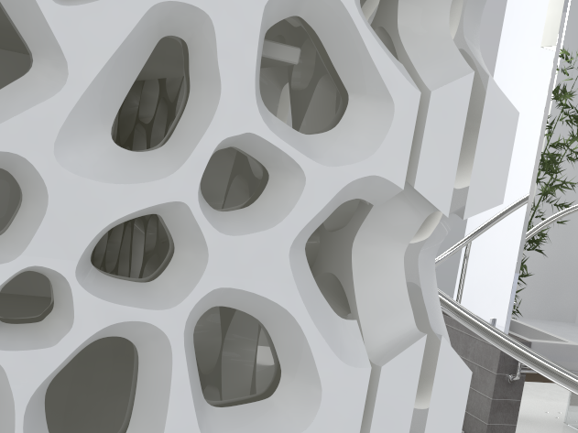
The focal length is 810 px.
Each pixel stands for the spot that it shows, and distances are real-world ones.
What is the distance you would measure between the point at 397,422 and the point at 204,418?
212mm

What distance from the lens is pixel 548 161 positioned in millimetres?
8207

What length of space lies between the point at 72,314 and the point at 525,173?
12.5 ft

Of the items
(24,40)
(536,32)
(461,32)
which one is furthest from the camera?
(536,32)

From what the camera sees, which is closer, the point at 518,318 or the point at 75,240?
the point at 75,240

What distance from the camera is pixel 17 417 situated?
73 centimetres

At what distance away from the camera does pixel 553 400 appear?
24.1ft

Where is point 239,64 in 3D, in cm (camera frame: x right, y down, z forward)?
(-5, -14, 77)

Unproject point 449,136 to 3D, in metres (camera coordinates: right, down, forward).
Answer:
(0.17, -0.09, 0.87)

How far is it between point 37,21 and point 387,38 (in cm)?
44

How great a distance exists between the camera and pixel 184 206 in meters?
0.77

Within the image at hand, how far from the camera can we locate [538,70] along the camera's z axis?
426 centimetres

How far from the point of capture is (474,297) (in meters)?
4.52

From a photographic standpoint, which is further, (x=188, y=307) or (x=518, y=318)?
(x=518, y=318)

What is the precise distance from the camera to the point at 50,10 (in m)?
0.70

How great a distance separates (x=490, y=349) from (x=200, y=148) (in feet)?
12.4

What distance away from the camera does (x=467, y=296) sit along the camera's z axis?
4578 millimetres

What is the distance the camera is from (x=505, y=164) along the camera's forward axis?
903 millimetres

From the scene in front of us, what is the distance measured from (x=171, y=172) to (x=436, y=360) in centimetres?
42

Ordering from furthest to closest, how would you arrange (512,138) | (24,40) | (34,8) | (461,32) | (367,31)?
(461,32)
(512,138)
(367,31)
(24,40)
(34,8)

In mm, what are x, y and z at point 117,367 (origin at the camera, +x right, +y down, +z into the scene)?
(-256, 226, 1244)

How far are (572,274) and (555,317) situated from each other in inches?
28.4

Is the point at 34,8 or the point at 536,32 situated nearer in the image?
the point at 34,8
